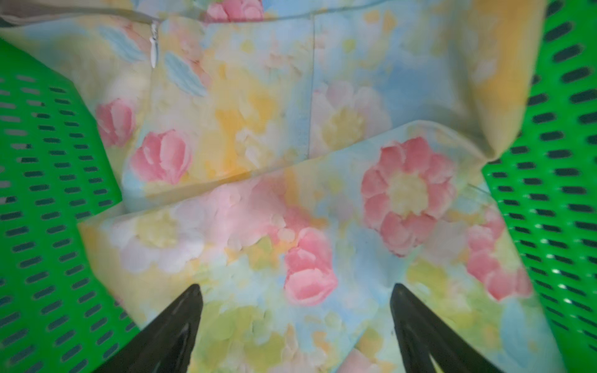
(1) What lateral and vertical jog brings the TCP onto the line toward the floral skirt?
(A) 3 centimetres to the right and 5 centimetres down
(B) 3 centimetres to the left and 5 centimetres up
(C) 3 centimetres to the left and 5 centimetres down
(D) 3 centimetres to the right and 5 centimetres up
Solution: B
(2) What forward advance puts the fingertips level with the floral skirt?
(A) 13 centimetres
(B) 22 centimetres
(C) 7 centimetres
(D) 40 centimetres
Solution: C
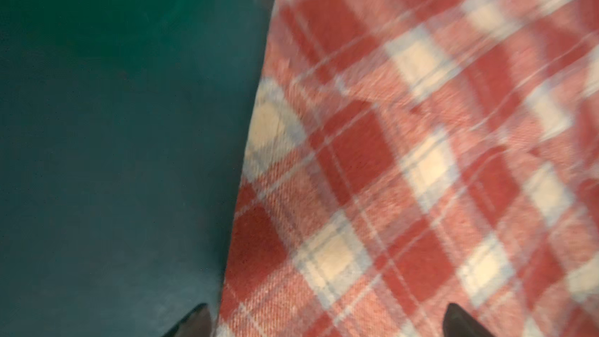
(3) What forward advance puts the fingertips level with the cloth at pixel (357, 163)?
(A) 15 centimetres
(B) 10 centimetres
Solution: B
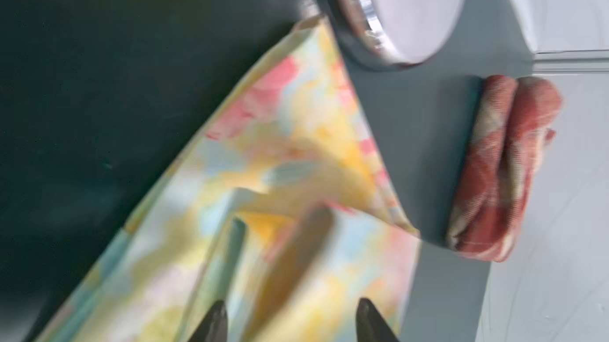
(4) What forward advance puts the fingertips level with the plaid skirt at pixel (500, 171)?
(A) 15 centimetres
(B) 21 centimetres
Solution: B
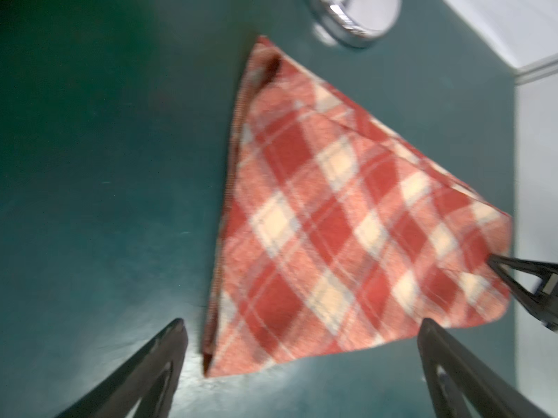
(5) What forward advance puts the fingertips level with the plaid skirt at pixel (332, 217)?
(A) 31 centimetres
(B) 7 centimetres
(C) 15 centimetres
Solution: C
